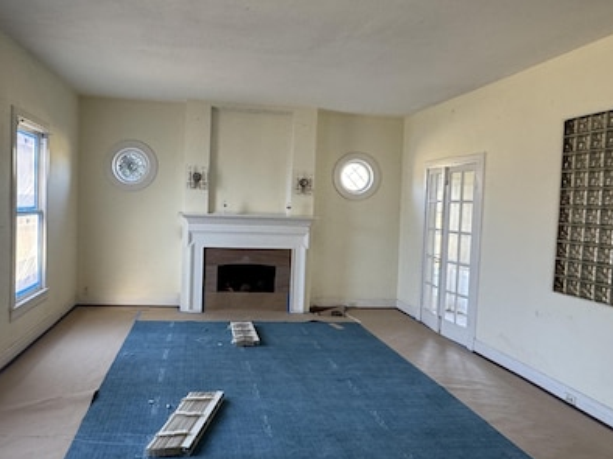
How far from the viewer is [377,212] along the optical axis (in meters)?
7.02

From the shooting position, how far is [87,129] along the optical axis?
6056 mm

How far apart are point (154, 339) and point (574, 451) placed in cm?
358

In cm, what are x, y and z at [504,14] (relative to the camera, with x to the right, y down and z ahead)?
(123, -135, 319)

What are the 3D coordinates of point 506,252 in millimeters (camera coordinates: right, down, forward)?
(1810, 210, 4676)

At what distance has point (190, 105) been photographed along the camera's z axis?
6121 mm

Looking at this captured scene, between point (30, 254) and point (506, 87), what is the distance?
4.80 metres

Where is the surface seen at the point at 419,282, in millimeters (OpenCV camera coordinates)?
(1416, 672, 6426)

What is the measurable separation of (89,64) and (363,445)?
4.04 meters

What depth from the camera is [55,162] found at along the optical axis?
4986 mm

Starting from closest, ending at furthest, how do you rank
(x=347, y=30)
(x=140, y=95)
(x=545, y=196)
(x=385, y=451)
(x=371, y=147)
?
(x=385, y=451) → (x=347, y=30) → (x=545, y=196) → (x=140, y=95) → (x=371, y=147)

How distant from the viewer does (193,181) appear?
20.4 feet

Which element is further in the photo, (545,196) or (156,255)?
(156,255)

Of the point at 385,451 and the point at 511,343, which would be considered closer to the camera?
the point at 385,451

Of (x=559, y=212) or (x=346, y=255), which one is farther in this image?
(x=346, y=255)

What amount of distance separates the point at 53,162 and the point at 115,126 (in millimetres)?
1374

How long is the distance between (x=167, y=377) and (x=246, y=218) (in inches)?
109

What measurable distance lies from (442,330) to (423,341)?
430 millimetres

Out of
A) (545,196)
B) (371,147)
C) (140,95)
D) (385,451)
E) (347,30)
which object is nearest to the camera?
(385,451)

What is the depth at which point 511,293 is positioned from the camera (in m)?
4.59

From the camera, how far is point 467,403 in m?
3.74

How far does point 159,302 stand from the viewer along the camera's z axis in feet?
21.1

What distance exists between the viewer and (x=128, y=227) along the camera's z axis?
20.6 feet
